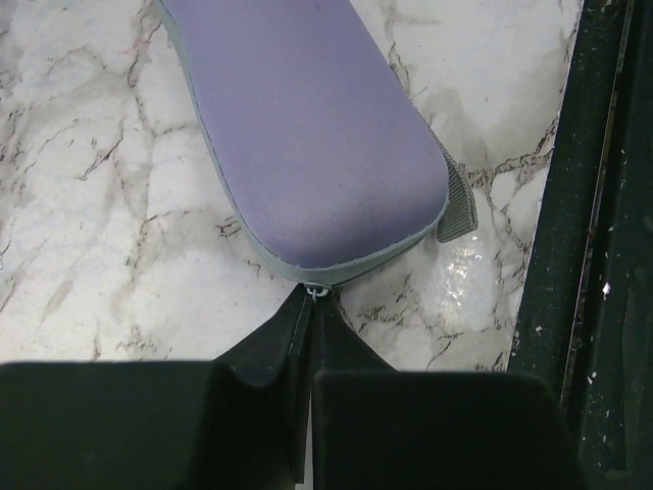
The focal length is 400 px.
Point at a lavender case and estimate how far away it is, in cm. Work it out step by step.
Position in the image: (306, 133)
Endpoints: (217, 168), (393, 72)
Size in the image = sqrt((393 - 217)^2 + (168 - 72)^2) = 200 px
Physical size: about 6.4 cm
Distance = focal length * physical size / size in the image = 400 * 6.4 / 200 = 12.8 cm
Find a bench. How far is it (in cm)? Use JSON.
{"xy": [82, 235], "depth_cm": 17.2}
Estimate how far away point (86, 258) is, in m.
0.17
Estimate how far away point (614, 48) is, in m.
0.19
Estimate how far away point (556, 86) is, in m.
0.18
